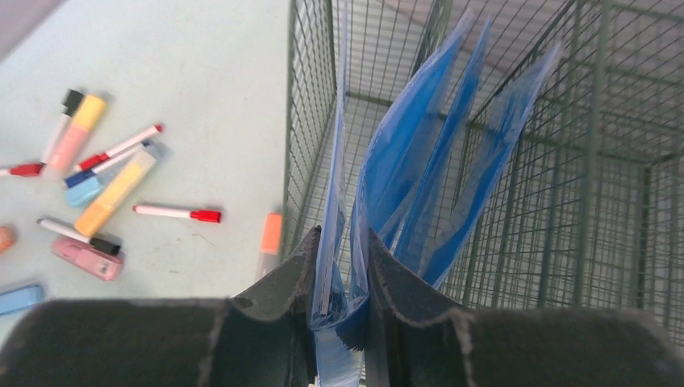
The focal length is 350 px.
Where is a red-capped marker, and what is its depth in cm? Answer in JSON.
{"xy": [205, 215], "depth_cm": 40.5}
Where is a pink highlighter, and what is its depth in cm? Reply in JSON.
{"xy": [103, 265], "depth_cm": 39.2}
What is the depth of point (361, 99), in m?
0.445
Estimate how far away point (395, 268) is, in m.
0.097
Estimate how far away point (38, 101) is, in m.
0.451
